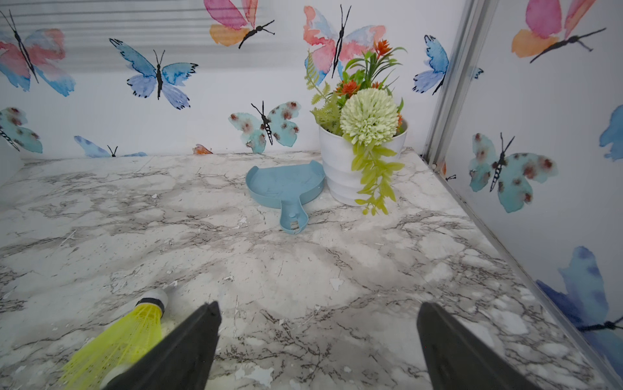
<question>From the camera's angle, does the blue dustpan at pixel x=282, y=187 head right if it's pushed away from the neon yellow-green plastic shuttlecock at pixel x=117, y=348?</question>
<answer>Yes.</answer>
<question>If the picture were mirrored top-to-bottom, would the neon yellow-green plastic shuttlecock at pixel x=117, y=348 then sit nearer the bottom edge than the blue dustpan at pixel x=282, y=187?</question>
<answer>No.</answer>
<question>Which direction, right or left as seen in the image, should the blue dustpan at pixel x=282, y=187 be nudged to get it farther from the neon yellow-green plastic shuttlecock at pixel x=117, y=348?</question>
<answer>Right.</answer>
